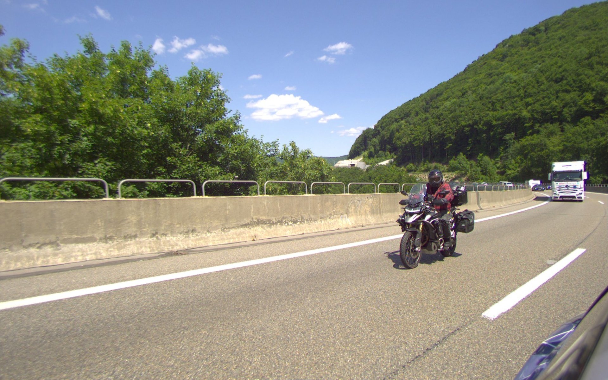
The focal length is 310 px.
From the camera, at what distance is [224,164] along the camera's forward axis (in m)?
15.6

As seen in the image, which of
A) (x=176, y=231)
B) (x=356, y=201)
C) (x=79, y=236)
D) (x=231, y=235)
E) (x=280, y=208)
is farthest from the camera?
(x=356, y=201)

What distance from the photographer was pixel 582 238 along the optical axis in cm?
879

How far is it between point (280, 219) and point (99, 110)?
6.52 meters

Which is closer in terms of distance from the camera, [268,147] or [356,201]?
[356,201]

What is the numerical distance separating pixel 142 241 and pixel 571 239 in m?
11.1

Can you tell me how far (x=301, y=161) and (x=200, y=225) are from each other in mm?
11842

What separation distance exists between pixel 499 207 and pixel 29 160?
24.5 meters

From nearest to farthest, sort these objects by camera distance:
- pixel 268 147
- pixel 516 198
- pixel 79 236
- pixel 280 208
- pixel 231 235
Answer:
1. pixel 79 236
2. pixel 231 235
3. pixel 280 208
4. pixel 268 147
5. pixel 516 198

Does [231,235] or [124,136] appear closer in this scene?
[231,235]

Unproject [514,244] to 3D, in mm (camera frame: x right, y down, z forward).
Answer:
(5442, 1417, 7967)

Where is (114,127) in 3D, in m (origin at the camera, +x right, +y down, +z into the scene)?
(-6.54, -1.98, 11.06)

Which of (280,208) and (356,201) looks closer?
(280,208)

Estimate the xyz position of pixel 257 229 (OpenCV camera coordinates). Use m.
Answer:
(-1.17, 1.15, 8.72)

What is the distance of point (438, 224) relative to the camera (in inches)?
227

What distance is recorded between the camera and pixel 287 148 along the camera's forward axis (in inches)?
716

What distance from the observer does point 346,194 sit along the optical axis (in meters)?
11.3

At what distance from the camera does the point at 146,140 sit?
12.4 meters

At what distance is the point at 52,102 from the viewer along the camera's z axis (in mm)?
9317

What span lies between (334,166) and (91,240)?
13037 mm

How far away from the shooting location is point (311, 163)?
55.5 feet

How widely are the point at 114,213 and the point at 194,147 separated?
10.3 meters

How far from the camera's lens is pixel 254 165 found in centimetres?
1725
